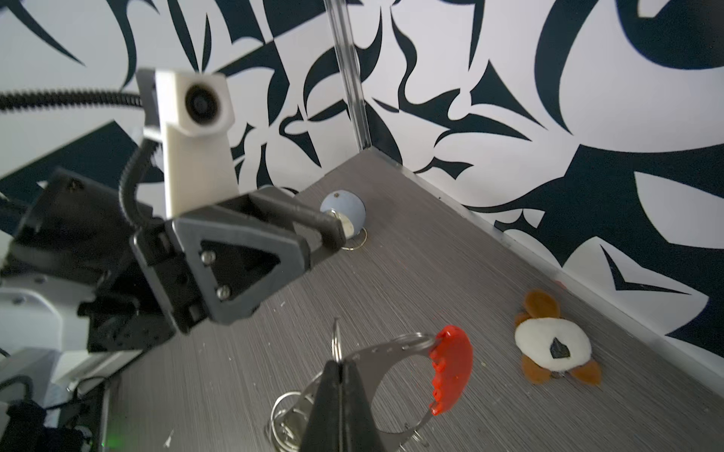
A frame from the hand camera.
What's the difference between how far the spot at pixel (523, 243) is and how far the spot at pixel (179, 165) is from the camera?
[A] 3 in
[B] 12 in
[C] 24 in
[D] 6 in

[B]

Along the viewing direction, how far away is the spot at pixel (471, 93)?
[A] 53 in
[B] 29 in
[C] 99 in
[D] 15 in

[D]

Need depth of the spot at pixel (144, 259) from the camera.
[A] 17 in
[B] 6 in
[C] 10 in

[B]

Who is nearer to the camera, the spot at pixel (625, 39) or the spot at pixel (383, 47)?
[A] the spot at pixel (383, 47)
[B] the spot at pixel (625, 39)

[B]

How far does the spot at pixel (122, 125) lie from the point of view of this shot?
[A] 30 in
[B] 50 in
[C] 82 in
[D] 18 in

[D]

